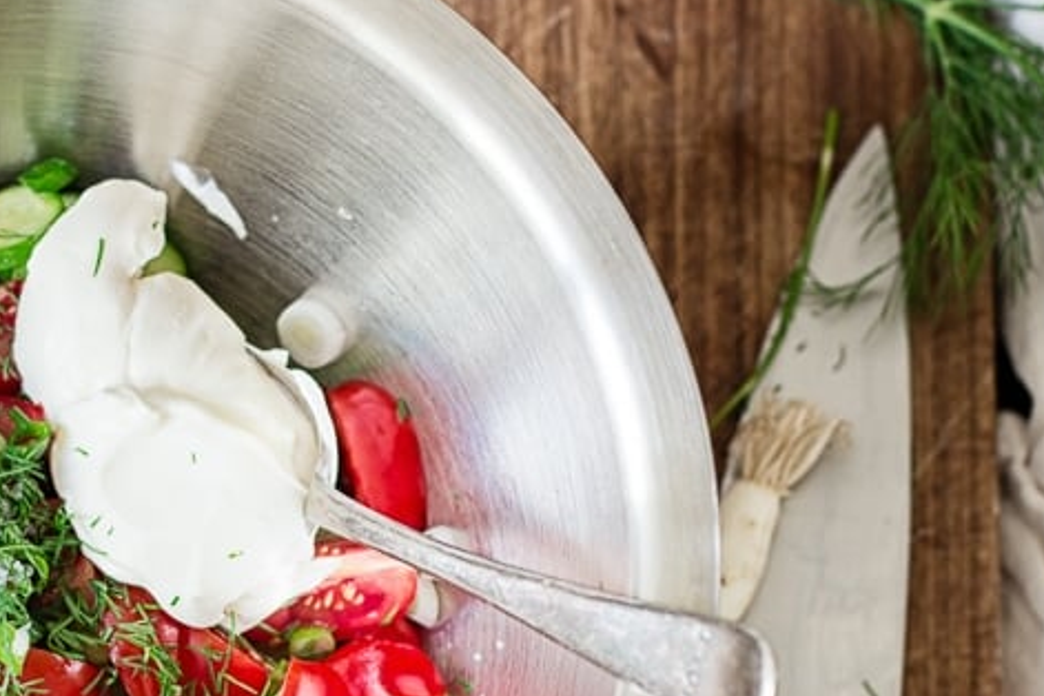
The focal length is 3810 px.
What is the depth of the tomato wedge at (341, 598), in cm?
80.9
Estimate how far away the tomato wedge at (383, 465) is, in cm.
82.3
